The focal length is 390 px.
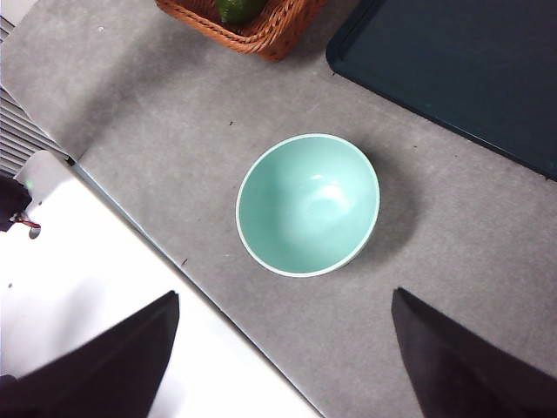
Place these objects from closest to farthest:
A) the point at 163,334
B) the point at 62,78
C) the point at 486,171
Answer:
1. the point at 163,334
2. the point at 486,171
3. the point at 62,78

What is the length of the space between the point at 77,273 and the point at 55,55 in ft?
1.154

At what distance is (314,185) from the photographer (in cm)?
36.6

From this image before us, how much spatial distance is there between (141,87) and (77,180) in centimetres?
14.2

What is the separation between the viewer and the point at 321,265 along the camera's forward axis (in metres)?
0.312

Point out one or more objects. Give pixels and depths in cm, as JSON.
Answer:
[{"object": "flat black tray", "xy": [452, 70], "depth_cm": 35.8}]

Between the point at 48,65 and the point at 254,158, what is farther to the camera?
the point at 48,65

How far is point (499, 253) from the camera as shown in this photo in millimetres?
302

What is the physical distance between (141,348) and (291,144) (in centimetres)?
26.1

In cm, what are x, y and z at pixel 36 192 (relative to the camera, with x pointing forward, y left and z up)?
(51.0, 32.1, 1.9)

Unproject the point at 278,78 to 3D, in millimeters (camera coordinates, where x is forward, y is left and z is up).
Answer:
(429, 8, 141)

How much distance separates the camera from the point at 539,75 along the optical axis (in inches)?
12.94

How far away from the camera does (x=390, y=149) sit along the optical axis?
36.0 centimetres

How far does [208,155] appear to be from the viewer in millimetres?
431

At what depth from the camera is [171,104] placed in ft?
1.557

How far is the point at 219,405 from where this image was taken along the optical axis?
343 millimetres

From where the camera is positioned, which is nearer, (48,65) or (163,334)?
(163,334)

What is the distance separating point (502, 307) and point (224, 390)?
9.32 inches
